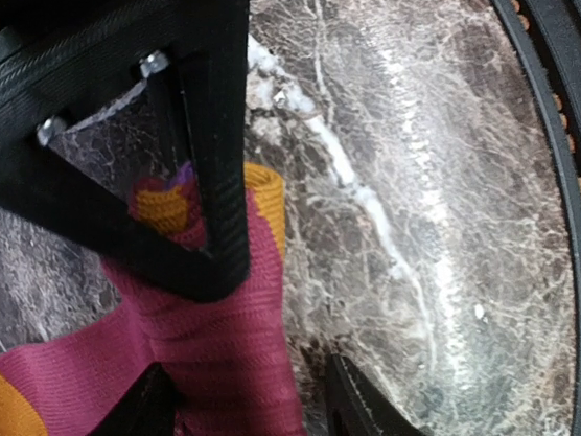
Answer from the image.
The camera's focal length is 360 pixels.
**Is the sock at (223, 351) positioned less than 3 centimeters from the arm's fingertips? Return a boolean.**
True

